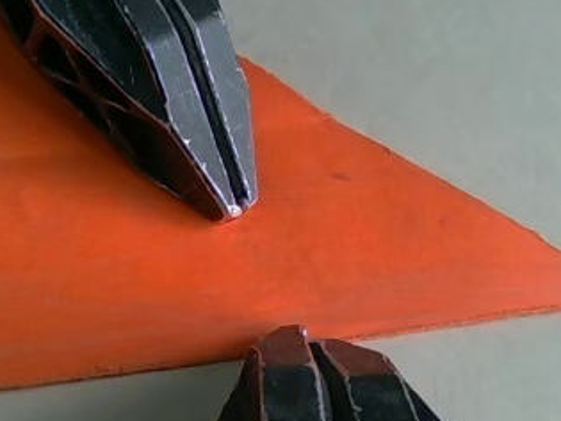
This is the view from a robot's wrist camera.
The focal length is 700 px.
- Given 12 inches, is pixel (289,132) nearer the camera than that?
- Yes.
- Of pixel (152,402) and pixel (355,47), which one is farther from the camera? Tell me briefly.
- Farther: pixel (355,47)
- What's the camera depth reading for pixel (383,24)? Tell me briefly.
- I'd estimate 6.5 inches.
